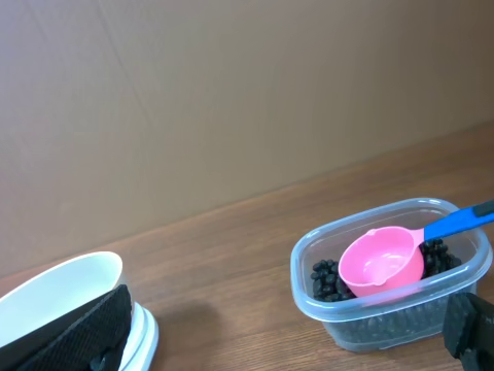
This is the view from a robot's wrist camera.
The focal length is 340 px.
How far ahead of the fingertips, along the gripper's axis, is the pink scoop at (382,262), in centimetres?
17.9
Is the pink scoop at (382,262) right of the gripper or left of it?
right
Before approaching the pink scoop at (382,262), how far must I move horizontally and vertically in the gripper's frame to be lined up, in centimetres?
8.1 to the right, 12.2 down
